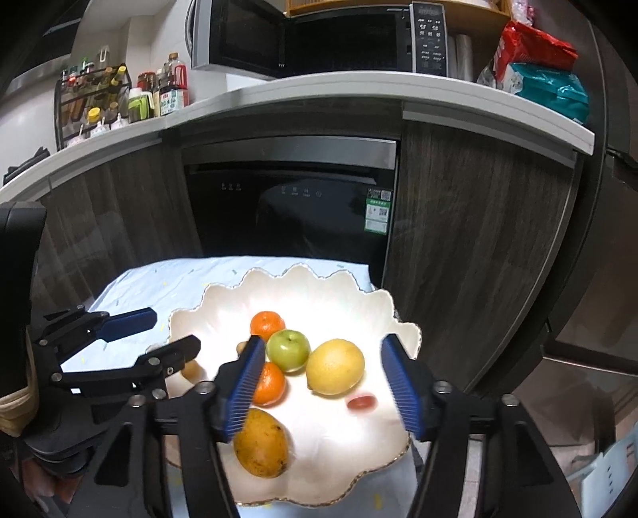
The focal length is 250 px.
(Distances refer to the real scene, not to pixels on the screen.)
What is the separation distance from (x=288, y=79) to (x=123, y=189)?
0.50m

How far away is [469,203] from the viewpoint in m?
0.34

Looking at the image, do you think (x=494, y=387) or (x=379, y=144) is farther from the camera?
(x=494, y=387)

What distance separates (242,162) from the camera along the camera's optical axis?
0.50m

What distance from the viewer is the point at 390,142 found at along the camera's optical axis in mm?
348

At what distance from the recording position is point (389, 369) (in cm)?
9.9

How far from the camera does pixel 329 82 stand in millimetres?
303

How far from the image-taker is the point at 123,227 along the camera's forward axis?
0.50 meters

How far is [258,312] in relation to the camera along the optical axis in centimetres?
29.8

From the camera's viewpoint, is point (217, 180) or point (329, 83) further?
point (217, 180)

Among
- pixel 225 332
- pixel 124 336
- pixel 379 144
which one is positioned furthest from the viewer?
pixel 379 144

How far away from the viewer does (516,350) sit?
39.3 centimetres

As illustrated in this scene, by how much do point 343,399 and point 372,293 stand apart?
126 millimetres

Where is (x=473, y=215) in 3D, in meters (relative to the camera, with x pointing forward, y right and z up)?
(0.349, 0.253, 0.099)

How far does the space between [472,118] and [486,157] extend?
0.07 m

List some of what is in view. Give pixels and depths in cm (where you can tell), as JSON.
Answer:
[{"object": "white scalloped bowl", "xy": [302, 279], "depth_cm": 32.5}, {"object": "red fruit", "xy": [362, 401], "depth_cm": 22.0}, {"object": "microwave", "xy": [319, 36]}, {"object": "mango", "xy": [261, 442], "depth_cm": 16.1}]

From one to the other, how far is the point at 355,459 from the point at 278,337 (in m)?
0.14

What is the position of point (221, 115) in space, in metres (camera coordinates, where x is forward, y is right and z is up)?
(0.443, -0.233, 0.365)
